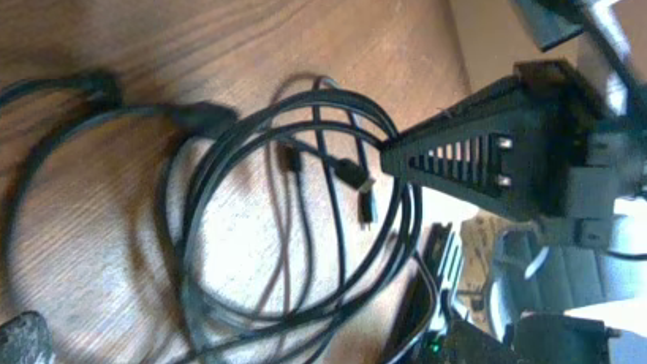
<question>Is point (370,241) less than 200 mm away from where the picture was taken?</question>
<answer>Nope.</answer>
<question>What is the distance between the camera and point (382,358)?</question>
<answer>Approximately 47.9 cm.</answer>
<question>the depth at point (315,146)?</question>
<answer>40.3 cm or so.</answer>
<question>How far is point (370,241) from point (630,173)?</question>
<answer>Roughly 25.3 cm in a straight line.</answer>
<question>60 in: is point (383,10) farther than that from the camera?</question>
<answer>Nope.</answer>
